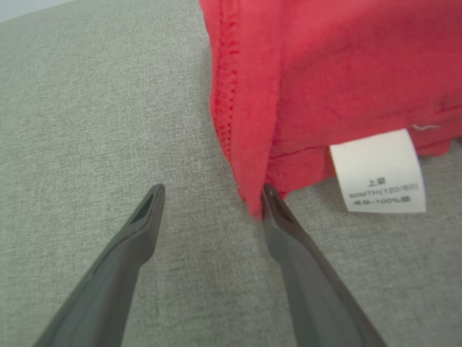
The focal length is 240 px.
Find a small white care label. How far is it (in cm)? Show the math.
Position in the image: (375, 159)
Edge pixels: (370, 136), (387, 212)
Span in pixels = sqrt((387 - 370)**2 + (212 - 136)**2) = 78 px
Actual span ~ 2.8 cm
Depth = focal length * actual span / span in pixels = 240 * 2.8 / 78 = 8.6 cm
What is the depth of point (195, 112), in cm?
13.2
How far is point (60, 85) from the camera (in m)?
0.163
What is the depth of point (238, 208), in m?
0.106
